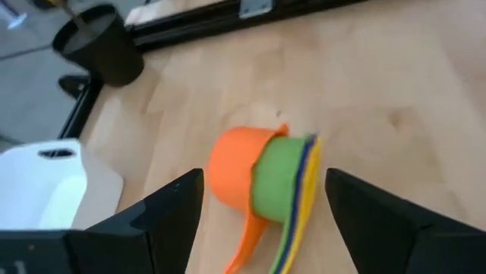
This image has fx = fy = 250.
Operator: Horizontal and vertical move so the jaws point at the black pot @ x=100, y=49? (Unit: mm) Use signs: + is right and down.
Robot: (-234, -58)
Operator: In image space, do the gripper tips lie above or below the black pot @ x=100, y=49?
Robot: below
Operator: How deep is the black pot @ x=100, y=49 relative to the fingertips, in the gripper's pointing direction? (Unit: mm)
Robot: 304
